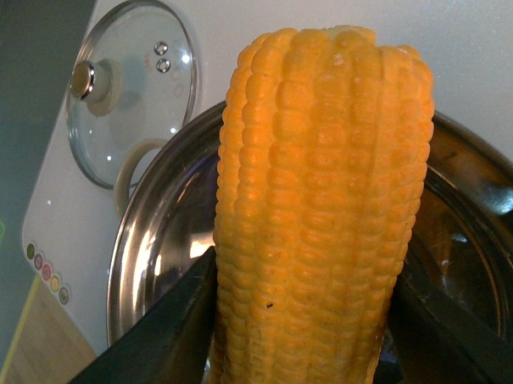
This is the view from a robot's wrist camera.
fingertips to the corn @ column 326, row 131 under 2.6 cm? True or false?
False
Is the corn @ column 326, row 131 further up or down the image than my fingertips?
Up
